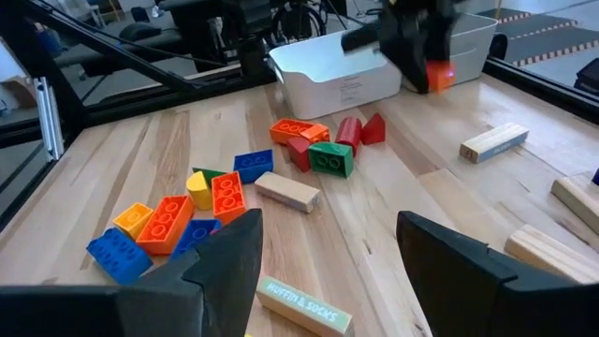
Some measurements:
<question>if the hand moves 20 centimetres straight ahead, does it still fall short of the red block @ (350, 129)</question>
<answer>Yes</answer>
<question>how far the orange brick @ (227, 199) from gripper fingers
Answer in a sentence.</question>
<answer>The Euclidean distance from the gripper fingertips to the orange brick @ (227, 199) is 8.9 inches.</answer>
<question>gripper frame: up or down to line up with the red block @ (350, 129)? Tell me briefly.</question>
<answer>It's down.</answer>
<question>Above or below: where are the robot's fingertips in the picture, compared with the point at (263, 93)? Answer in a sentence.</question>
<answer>In the picture, the robot's fingertips are below the point at (263, 93).</answer>
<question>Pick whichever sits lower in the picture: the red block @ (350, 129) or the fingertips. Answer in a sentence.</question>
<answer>In the picture, the fingertips appear lower than the red block @ (350, 129).</answer>
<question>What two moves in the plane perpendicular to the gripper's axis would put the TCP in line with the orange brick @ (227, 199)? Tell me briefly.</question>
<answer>The gripper should go 3.5 inches left and 3.3 inches down.</answer>
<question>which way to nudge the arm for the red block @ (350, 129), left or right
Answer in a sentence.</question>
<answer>To reach the red block @ (350, 129), the hand has to go right.</answer>
